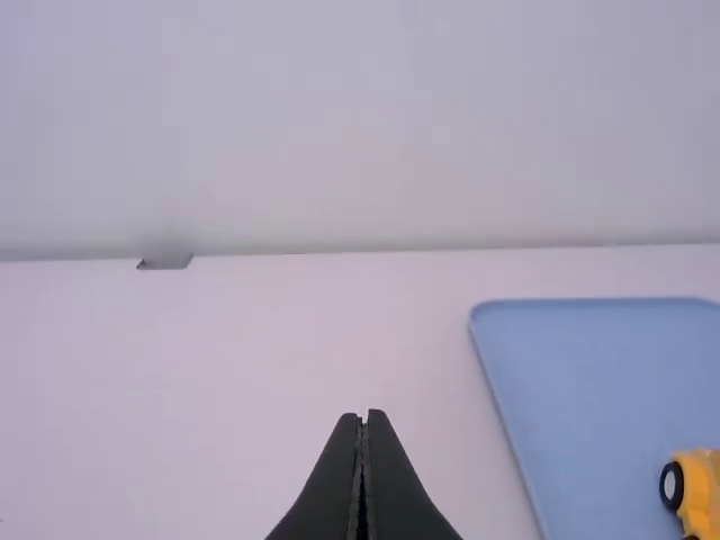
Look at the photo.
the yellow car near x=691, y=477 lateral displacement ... 19.0 cm right
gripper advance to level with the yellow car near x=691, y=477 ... 10.8 cm
